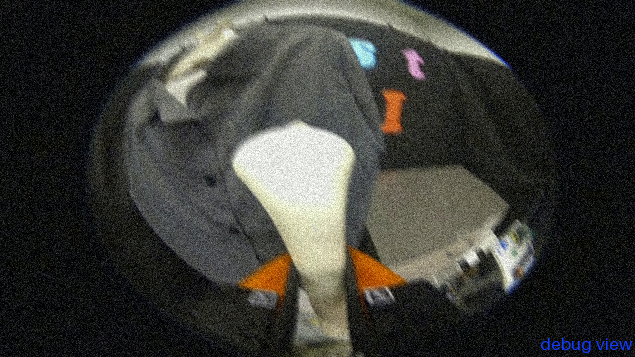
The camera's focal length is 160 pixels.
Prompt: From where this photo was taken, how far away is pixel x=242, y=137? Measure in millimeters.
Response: 166 mm

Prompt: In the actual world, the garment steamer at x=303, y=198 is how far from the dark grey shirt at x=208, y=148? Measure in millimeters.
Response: 157 mm

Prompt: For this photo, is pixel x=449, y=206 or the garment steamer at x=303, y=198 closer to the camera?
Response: the garment steamer at x=303, y=198

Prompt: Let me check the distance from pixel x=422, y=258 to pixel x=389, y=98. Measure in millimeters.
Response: 962 mm

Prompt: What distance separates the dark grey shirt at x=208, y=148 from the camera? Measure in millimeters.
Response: 162 mm

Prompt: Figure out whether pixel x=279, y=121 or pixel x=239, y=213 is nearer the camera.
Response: pixel x=279, y=121

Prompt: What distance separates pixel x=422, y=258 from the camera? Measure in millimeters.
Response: 228 mm

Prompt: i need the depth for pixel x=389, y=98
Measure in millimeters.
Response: 787 mm

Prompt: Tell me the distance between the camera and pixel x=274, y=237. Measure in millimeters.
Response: 248 mm

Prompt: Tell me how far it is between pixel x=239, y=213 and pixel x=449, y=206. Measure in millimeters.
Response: 477 mm

